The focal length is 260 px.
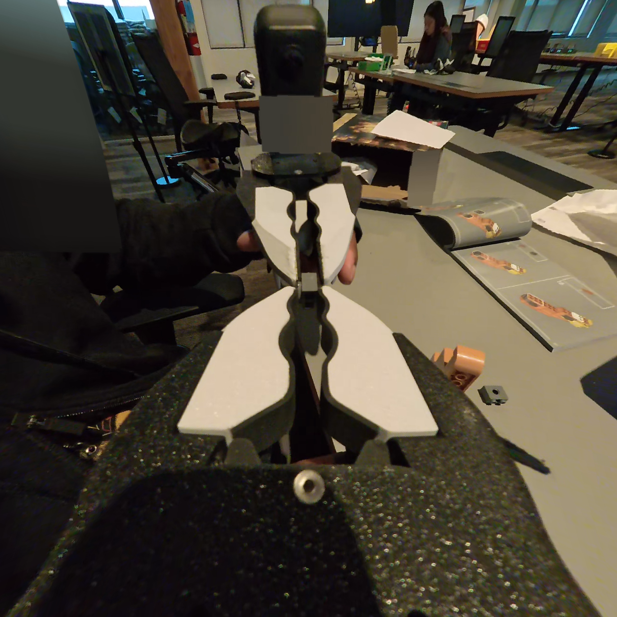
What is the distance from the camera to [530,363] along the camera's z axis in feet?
0.858

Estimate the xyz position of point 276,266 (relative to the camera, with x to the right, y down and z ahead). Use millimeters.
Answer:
(-18, -24, 148)

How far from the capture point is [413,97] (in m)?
2.664

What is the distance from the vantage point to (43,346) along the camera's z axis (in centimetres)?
17.8

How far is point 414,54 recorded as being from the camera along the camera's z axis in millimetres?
3408

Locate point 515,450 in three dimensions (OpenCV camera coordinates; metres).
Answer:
(0.167, 0.114, 0.209)

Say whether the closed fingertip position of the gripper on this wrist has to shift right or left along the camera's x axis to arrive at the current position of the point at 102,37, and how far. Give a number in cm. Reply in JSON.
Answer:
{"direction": "left", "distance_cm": 96.5}

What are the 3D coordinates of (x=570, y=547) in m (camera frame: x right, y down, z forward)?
(0.172, 0.156, 0.169)

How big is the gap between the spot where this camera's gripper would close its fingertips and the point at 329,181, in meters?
0.103

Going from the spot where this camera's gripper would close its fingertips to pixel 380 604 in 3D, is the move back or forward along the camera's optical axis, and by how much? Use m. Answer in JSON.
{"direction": "back", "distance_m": 0.107}

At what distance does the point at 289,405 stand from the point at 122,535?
40mm

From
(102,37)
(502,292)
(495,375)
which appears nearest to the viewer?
(495,375)

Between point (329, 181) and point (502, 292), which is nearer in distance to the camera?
point (329, 181)

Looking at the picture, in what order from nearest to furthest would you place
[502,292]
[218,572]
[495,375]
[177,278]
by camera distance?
[218,572] < [495,375] < [502,292] < [177,278]

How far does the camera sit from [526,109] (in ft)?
13.883

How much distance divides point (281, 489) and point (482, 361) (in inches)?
6.29

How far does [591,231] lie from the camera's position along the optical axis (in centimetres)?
39.6

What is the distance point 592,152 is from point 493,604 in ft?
15.275

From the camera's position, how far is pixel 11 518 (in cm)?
13.8

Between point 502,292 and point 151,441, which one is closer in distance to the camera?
point 151,441

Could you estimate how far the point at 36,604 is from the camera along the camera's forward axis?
0.129 feet

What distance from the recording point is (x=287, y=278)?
0.476 feet

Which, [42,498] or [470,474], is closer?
[470,474]

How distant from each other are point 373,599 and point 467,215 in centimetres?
45.5

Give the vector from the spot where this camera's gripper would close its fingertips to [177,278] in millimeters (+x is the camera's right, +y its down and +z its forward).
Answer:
(-183, -33, 220)

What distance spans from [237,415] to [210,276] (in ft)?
1.423

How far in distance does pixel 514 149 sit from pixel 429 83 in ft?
7.000
